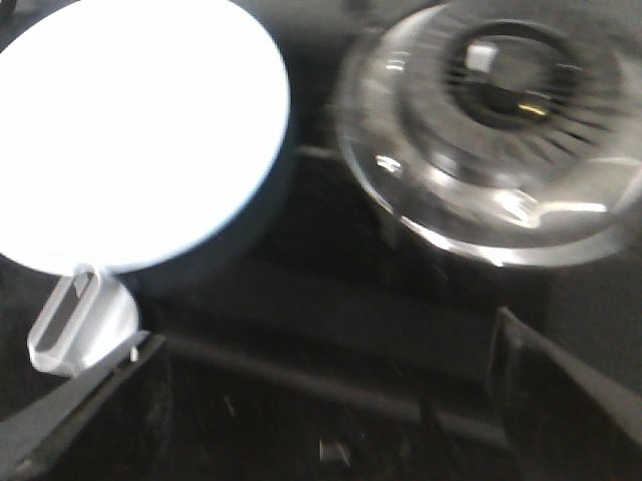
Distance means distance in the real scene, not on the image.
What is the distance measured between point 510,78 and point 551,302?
110 mm

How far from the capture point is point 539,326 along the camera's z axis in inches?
9.02

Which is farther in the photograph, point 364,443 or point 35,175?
point 35,175

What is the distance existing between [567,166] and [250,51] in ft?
0.587

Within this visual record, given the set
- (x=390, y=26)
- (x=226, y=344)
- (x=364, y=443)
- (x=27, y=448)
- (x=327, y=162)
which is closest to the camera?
(x=27, y=448)

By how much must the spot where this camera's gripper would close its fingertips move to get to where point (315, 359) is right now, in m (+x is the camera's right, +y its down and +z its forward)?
(-0.004, 0.029, 0.115)

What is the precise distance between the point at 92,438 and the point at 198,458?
0.502 ft

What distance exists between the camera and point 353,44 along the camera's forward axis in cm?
30.7

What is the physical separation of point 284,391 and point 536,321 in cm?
12.1

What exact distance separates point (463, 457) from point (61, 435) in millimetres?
182

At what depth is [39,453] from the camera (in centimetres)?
6.9

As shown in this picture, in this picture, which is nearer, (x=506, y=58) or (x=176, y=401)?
(x=176, y=401)

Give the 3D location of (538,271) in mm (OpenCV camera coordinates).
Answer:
(106, 20, 239)

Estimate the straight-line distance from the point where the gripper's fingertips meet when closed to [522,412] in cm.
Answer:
4.2

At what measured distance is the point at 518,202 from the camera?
0.780 ft

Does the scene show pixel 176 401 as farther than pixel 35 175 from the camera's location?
No

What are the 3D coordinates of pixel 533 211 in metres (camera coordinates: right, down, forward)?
(0.104, -0.008, 0.239)

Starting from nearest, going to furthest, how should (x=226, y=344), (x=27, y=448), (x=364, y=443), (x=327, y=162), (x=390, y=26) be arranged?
(x=27, y=448), (x=364, y=443), (x=226, y=344), (x=327, y=162), (x=390, y=26)

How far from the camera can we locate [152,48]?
0.308 m

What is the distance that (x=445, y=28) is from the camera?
26.6 centimetres

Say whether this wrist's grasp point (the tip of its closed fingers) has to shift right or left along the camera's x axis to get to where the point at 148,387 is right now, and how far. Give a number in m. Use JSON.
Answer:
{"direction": "left", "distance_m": 0.039}

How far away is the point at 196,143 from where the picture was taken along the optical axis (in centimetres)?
28.0

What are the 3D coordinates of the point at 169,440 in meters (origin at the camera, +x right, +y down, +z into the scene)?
(-0.067, 0.095, 0.224)

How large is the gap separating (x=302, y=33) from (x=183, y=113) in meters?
0.093

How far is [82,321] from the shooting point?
0.686 ft

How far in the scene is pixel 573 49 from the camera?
0.253 m

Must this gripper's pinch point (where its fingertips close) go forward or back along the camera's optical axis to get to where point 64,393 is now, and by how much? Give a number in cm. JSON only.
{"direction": "back", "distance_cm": 3.1}
